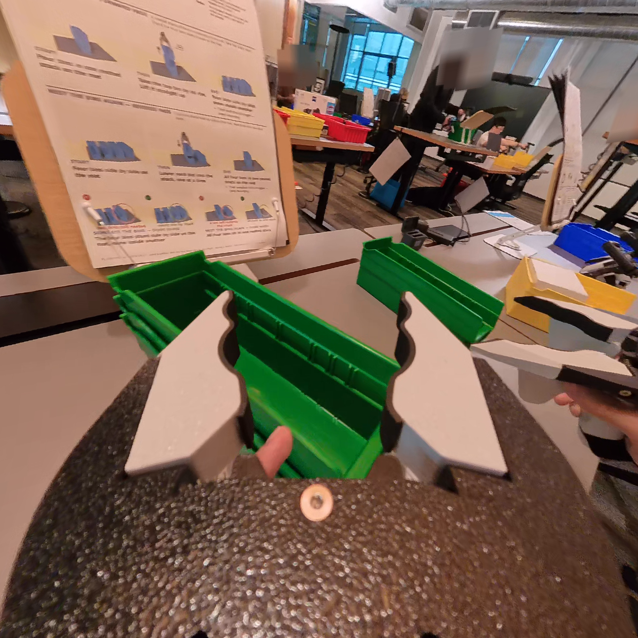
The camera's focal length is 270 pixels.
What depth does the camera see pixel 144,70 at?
0.327 metres
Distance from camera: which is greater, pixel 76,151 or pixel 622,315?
pixel 76,151
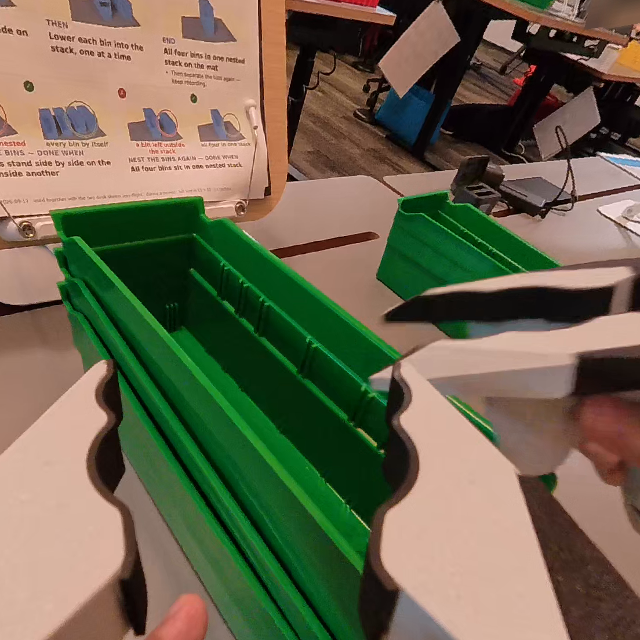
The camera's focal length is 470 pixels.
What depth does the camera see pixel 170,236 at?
0.329 metres
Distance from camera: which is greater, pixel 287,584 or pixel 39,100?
pixel 39,100
